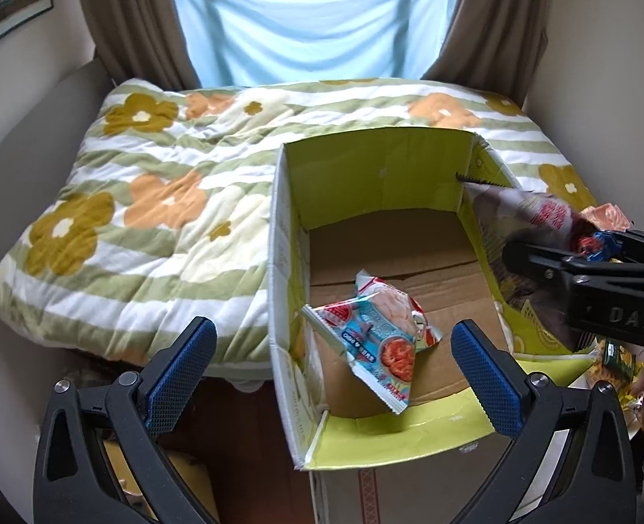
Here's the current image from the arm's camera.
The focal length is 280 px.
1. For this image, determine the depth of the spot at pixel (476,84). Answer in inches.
40.9 in.
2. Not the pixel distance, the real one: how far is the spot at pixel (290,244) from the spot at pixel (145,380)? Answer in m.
The distance is about 0.195 m.
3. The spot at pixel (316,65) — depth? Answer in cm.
Roughly 114.6 cm.
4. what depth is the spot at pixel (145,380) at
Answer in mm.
72 mm or so.
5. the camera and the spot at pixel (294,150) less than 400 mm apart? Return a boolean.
True
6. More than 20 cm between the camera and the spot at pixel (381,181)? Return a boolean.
True
